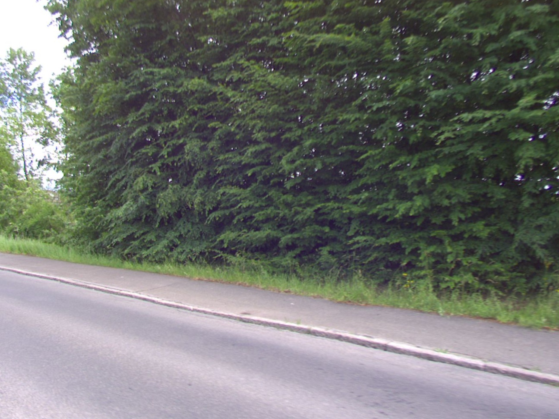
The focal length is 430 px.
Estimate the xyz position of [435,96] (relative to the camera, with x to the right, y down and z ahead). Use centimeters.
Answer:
(270, -192, 790)

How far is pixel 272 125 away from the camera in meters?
10.0

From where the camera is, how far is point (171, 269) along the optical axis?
34.1ft

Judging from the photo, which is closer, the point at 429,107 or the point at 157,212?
the point at 429,107

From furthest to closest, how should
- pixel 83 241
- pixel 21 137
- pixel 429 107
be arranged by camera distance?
pixel 21 137 > pixel 83 241 > pixel 429 107

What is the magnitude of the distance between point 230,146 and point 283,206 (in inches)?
89.9

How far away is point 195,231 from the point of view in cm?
1193

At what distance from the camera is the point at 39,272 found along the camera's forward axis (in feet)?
35.2

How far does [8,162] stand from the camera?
900 inches

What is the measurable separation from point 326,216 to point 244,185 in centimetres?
284

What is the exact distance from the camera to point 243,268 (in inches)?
460

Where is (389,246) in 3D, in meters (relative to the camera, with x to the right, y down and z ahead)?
(2.18, 0.72, 9.00)

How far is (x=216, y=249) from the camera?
11783mm

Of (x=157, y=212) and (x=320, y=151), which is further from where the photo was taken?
(x=157, y=212)

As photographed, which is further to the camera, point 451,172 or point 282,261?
point 282,261

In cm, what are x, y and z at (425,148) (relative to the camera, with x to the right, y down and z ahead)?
(295, -121, 921)

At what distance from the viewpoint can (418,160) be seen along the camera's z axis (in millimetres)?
8187

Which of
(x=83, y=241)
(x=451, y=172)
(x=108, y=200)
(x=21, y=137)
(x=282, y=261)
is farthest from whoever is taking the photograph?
(x=21, y=137)

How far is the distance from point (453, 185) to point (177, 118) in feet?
23.8

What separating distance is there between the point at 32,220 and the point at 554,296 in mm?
20444

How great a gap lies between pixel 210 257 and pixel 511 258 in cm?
708

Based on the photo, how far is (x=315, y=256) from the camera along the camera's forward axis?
411 inches

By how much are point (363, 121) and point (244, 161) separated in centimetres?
319
